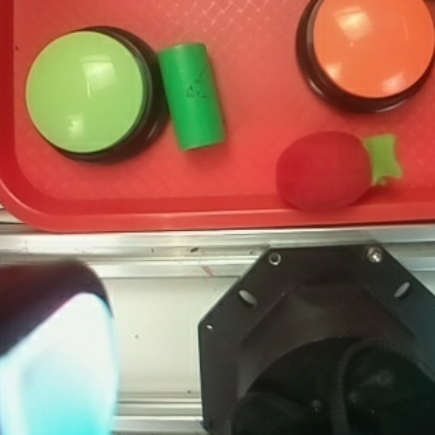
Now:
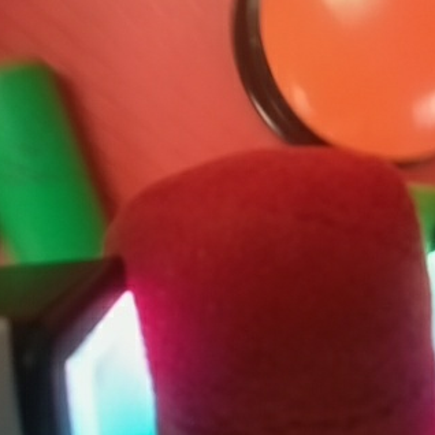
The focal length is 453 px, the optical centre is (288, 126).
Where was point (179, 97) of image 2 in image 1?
[267, 73]
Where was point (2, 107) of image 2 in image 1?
[192, 65]
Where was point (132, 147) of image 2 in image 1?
[240, 96]
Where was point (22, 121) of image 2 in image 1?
[200, 72]
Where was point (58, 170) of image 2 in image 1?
[212, 98]
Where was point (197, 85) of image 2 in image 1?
[276, 68]
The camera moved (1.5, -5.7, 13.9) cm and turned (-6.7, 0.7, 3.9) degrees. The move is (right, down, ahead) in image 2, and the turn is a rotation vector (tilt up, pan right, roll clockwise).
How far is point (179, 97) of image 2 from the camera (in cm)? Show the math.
Same point in image 1: (267, 73)
Lens distortion: small
Corrected for the turn = (267, 73) rotated by (6.7, -0.7, -3.9) degrees = (255, 20)
Disparity in y = 20 - 97 = -77 px
Pixels from centre = 20 - 126 = -106 px
Depth = (focal length × move down - pixels from centre × move ahead) / disparity = (453 × (-5.7) - (-106) × 13.9) / (-77) = (-2582.1 - (-1473.4)) / (-77) = -1108.7 / (-77) = 14.4 cm
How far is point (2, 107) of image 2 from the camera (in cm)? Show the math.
Same point in image 1: (192, 65)
Lens distortion: too large to triangulate
Depth by eye ≈ 11.9 cm
